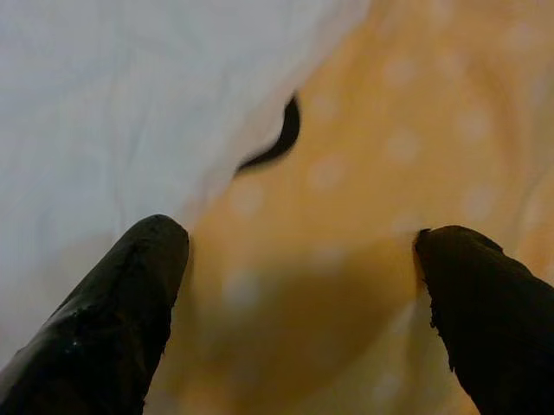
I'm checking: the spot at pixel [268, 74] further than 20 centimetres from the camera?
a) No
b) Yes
a

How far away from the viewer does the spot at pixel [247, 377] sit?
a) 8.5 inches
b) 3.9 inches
b

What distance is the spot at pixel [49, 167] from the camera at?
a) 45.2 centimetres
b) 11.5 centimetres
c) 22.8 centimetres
b

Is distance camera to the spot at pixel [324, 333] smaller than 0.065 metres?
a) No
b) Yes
a

